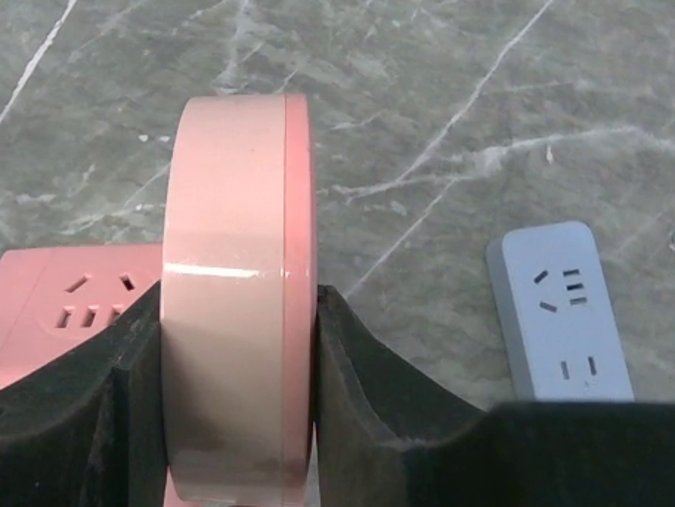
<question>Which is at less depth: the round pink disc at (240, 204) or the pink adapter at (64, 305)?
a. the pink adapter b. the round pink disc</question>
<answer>b</answer>
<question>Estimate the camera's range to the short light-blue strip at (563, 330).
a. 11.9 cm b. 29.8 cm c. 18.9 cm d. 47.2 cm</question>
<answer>b</answer>
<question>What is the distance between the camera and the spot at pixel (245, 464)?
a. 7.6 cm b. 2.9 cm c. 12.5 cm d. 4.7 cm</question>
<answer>c</answer>
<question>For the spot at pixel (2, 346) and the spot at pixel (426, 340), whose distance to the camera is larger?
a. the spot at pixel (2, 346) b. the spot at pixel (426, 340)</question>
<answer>b</answer>
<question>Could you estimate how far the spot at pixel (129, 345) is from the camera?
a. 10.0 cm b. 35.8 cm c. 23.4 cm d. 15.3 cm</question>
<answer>a</answer>
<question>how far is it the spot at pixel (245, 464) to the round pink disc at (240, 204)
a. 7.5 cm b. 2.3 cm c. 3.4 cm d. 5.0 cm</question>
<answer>d</answer>
